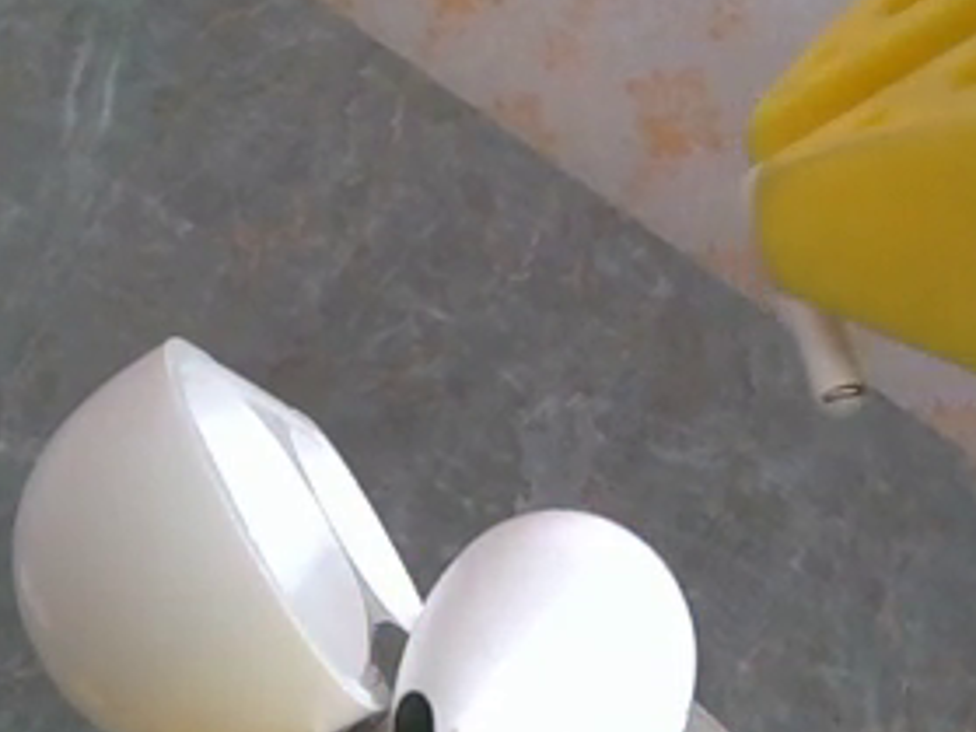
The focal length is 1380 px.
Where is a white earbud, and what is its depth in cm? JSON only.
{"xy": [550, 642], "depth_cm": 6.7}
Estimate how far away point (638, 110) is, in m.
0.713
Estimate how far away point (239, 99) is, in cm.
60.7
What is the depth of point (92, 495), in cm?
6.3
